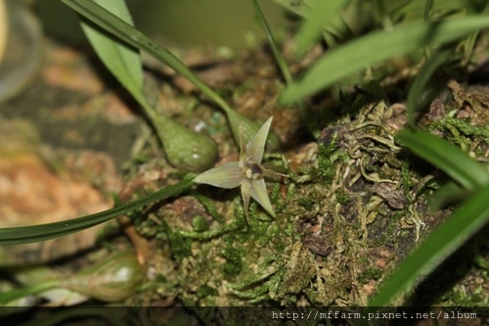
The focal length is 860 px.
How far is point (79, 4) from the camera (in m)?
0.17
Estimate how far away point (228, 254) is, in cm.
17.4
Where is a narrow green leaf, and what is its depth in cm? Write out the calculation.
Position in the image: (423, 82)
Edge pixels: (408, 121), (442, 50)
Apparent size = sqrt((442 - 408)^2 + (121 - 50)^2) = 79 px
Physical size: about 1.3 cm
Depth = focal length * physical size / apparent size = 860 * 1.3 / 79 = 14.2 cm
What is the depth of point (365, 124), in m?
0.17
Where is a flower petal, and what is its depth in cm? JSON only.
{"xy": [222, 176], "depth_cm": 16.5}
